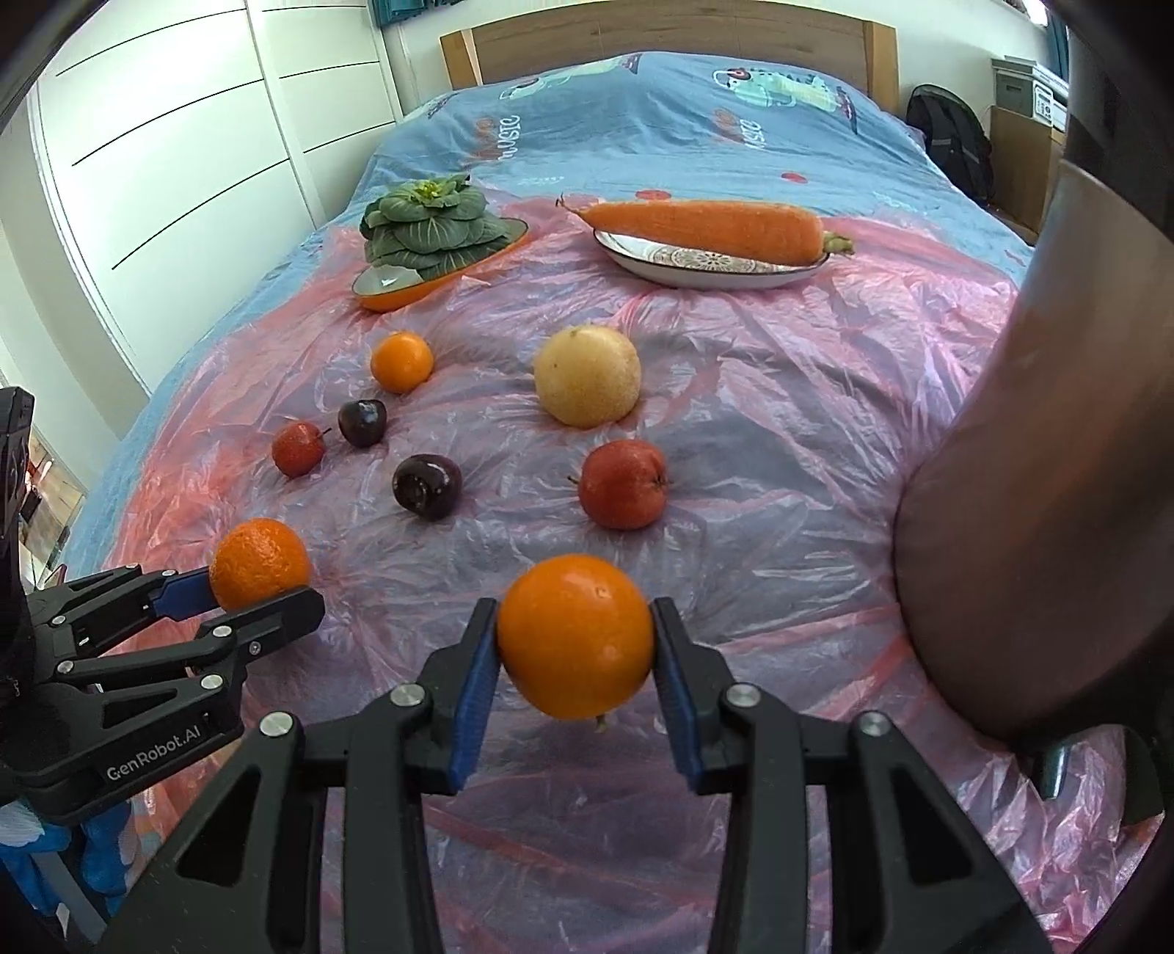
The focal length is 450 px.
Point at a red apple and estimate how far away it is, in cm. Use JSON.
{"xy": [625, 478], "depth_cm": 15.8}
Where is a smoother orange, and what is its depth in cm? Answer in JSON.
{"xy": [572, 621], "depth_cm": 9.6}
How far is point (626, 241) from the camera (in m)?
0.31
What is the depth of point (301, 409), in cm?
25.1
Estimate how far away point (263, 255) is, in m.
0.86
